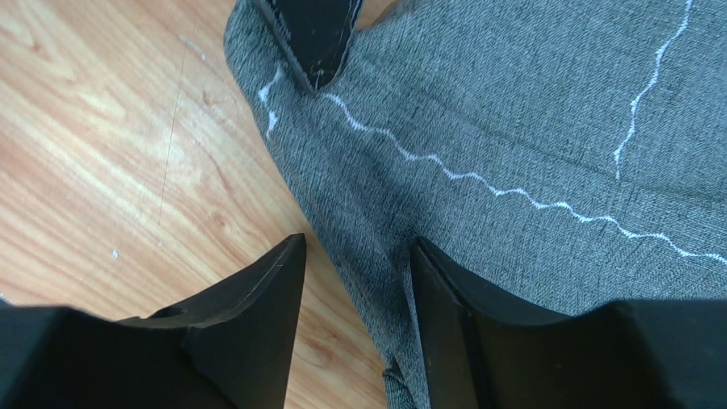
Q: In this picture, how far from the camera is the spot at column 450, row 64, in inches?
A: ~5.9 in
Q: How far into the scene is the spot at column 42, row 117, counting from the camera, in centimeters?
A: ~13.2 cm
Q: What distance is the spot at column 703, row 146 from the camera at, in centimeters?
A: ~16.8 cm
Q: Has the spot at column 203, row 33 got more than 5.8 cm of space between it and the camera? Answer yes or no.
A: Yes
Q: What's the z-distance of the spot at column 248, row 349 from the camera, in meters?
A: ~0.076 m
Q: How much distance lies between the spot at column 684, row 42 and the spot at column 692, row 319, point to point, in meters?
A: ~0.191 m
